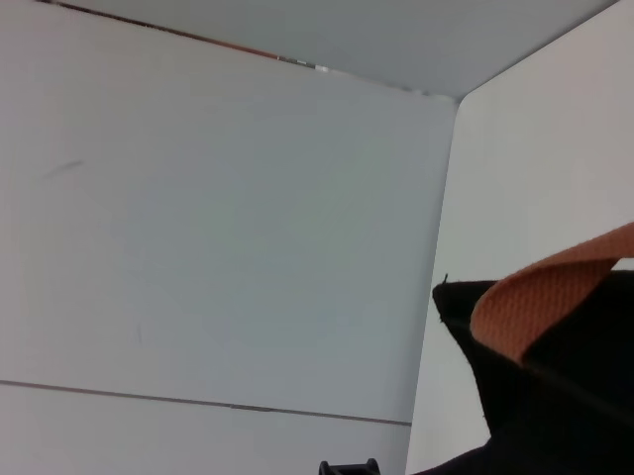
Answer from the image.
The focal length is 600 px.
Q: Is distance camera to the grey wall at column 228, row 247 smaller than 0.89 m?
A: Yes
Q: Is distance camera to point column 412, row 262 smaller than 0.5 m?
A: No
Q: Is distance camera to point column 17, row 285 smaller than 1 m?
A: Yes
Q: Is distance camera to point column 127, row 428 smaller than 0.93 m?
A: Yes
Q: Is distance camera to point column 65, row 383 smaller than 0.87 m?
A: Yes
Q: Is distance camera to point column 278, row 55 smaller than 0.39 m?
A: No
